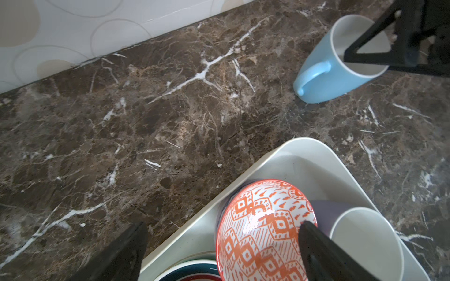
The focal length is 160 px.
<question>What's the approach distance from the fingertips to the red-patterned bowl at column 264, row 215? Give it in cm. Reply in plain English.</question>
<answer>The along-axis distance from the fingertips to the red-patterned bowl at column 264, row 215 works out to 8.4 centimeters.</answer>
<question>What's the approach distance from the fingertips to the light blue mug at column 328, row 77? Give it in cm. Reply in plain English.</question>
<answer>The along-axis distance from the fingertips to the light blue mug at column 328, row 77 works out to 15.8 centimeters.</answer>
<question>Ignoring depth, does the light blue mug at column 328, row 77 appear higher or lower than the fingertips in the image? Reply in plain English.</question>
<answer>The light blue mug at column 328, row 77 is higher in the image.</answer>
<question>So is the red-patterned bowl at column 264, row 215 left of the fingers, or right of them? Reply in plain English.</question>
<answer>From the hand's current position, the red-patterned bowl at column 264, row 215 is to the right.</answer>
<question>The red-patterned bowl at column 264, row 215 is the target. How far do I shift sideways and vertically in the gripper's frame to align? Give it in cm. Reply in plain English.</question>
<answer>To line the gripper up with the red-patterned bowl at column 264, row 215 in its own frame, it should move 5.8 centimeters to the right and 9.0 centimeters down.</answer>
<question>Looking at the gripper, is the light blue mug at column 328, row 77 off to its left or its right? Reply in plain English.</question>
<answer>Horizontally, the light blue mug at column 328, row 77 is offset from the gripper to the right.</answer>
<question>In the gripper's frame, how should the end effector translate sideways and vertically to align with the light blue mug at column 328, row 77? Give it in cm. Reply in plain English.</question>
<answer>The alignment correction needed for the light blue mug at column 328, row 77 in the gripper's own frame is 14.3 centimeters to the right and 6.4 centimeters up.</answer>
